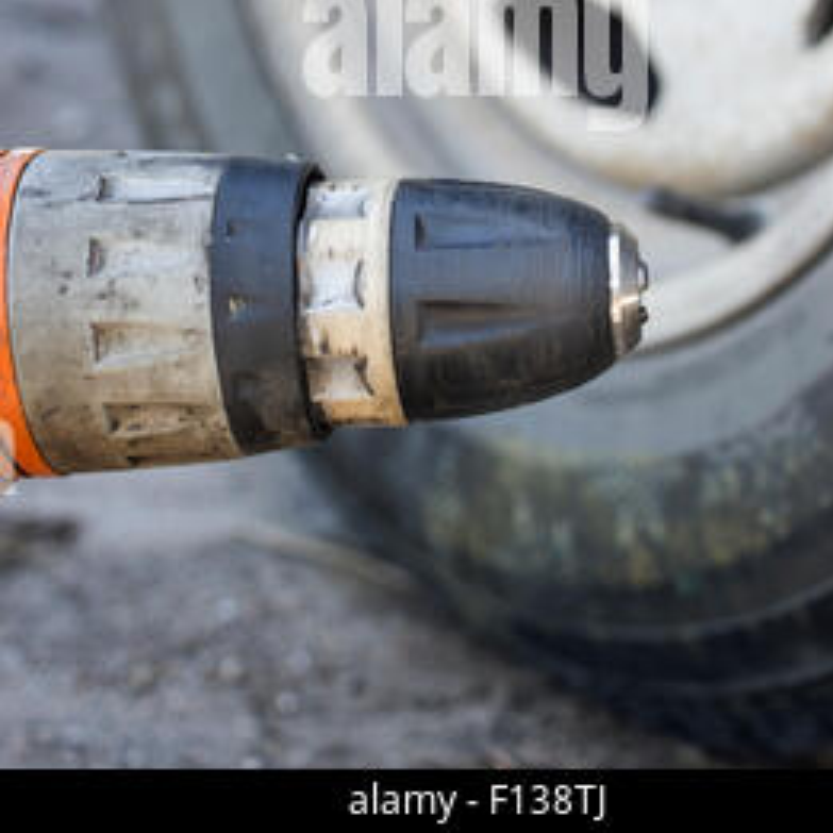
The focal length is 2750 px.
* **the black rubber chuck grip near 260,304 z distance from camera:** 19.7 inches
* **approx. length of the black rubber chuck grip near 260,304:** 2.1 inches
